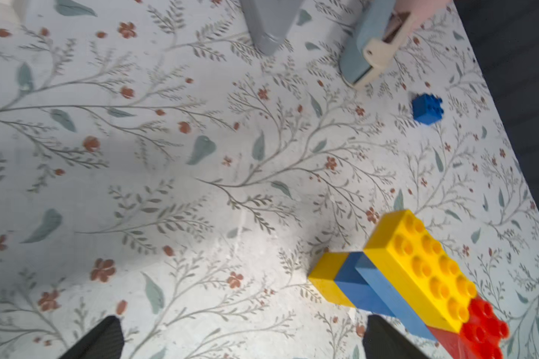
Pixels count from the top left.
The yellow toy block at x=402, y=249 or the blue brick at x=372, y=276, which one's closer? yellow toy block
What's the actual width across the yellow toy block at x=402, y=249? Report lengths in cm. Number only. 3.6
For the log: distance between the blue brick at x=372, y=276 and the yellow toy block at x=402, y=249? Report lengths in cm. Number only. 3.2
